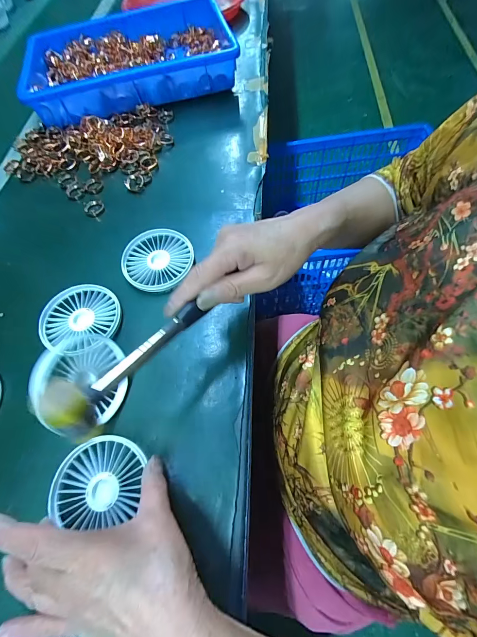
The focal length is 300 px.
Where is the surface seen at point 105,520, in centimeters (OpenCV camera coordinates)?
(-11.3, 17.1, 25.9)

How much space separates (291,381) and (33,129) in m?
0.58

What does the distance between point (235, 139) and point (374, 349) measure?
0.42 meters

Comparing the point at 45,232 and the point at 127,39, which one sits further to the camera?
the point at 127,39

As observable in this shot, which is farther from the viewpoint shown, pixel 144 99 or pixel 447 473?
pixel 144 99

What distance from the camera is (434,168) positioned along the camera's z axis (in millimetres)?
263

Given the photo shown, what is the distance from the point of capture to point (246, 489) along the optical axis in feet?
0.92

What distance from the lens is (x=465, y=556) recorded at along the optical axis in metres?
0.15

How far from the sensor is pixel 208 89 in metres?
0.52

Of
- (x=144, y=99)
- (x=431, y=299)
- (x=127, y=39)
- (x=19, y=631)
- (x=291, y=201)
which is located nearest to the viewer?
(x=431, y=299)

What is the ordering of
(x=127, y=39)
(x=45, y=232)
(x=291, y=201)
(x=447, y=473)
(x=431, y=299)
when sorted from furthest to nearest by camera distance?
1. (x=291, y=201)
2. (x=127, y=39)
3. (x=45, y=232)
4. (x=431, y=299)
5. (x=447, y=473)

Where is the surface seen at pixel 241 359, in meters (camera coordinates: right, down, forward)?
(0.003, 0.044, 0.329)

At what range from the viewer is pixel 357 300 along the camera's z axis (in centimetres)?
23.9

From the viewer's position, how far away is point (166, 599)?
188mm

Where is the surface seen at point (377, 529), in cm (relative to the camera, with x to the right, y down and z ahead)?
(8.3, 12.6, 18.3)

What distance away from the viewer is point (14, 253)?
1.314 ft

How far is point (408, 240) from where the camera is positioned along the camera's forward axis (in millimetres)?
230

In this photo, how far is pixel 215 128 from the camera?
50.6 centimetres

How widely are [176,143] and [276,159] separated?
614 millimetres

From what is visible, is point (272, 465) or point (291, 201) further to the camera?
point (291, 201)

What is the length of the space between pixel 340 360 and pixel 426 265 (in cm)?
9.0

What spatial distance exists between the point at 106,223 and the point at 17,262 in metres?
0.12

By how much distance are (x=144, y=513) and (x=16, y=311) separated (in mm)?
289
